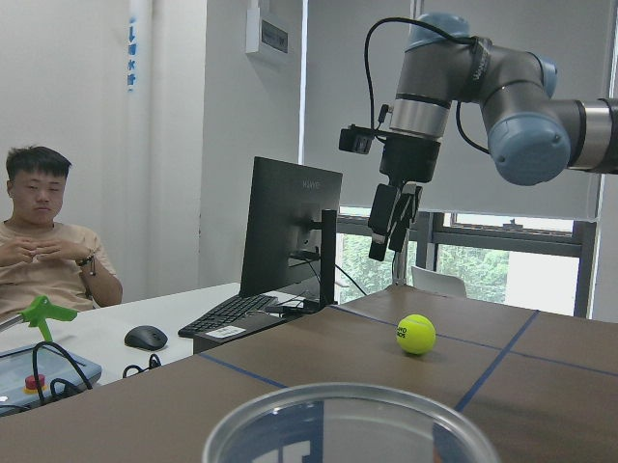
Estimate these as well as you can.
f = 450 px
Operator: Give a pixel on the seated person, and its distance along the optical axis in mm. (Use None if it's out of view.)
Robot: (x=43, y=240), 1579 millimetres
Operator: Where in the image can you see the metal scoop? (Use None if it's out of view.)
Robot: None
Operator: Locate the monitor and estimate the distance from the camera (mm). (Use None if it's out of view.)
Robot: (x=290, y=226), 1131 millimetres
